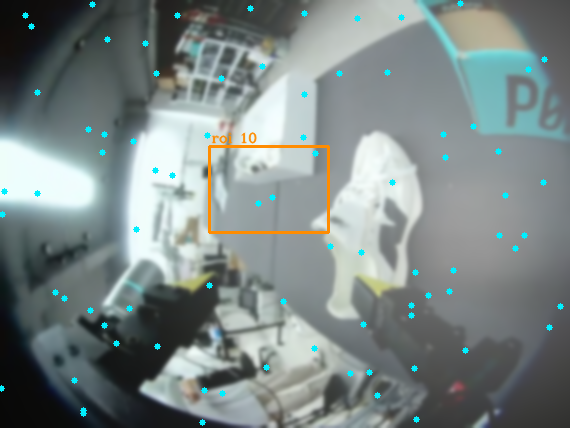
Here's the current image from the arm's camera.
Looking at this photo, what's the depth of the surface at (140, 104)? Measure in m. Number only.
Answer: 3.12
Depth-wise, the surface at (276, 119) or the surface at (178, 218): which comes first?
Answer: surface at (276, 119)
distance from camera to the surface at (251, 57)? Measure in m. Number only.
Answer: 2.50
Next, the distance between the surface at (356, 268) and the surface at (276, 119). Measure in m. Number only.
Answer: 0.61
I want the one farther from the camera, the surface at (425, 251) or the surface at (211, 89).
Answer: surface at (211, 89)
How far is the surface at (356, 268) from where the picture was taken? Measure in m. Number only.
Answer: 0.24
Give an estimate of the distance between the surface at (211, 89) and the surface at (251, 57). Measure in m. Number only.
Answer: 1.82
